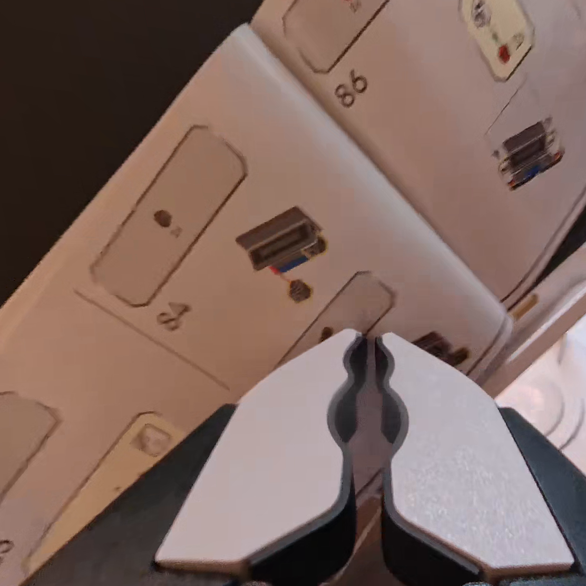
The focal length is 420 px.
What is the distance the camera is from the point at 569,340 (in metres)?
0.300

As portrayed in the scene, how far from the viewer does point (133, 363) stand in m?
0.130

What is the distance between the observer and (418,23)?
0.452 ft

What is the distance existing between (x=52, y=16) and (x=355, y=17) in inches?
3.02

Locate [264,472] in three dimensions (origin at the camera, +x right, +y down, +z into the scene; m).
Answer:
(-0.005, 0.033, 0.075)

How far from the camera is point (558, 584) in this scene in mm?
48

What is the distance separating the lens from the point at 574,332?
30.2 centimetres

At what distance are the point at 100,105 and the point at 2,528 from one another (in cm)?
12.1

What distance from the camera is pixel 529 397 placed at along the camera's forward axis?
0.285m

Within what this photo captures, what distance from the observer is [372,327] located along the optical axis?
135 mm

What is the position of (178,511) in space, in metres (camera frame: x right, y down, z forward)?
(-0.018, 0.037, 0.070)

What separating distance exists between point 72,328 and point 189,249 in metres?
0.038

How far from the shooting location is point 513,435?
76 mm

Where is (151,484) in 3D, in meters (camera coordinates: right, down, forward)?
(-0.024, 0.035, 0.076)

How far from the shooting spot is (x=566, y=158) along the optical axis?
0.154 metres

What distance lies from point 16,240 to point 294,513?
114mm
